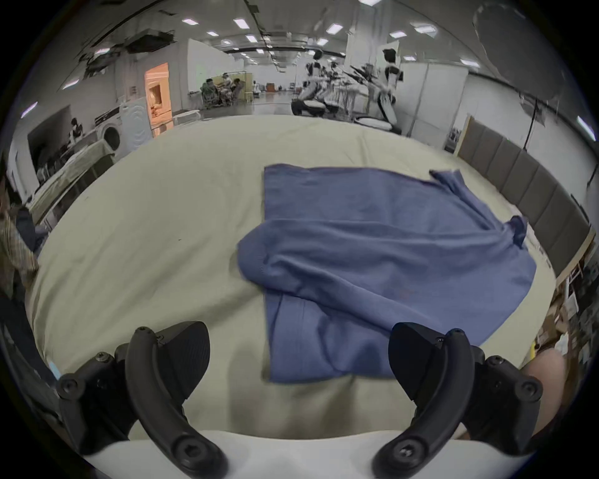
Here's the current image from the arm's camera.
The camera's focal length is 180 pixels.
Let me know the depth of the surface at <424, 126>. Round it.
~223 centimetres.
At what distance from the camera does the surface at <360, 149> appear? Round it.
~43 centimetres.
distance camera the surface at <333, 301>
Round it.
~13 centimetres.
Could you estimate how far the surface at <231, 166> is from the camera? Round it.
~30 centimetres.
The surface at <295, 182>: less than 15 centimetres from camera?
No.
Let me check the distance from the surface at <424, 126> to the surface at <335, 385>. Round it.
~375 centimetres.
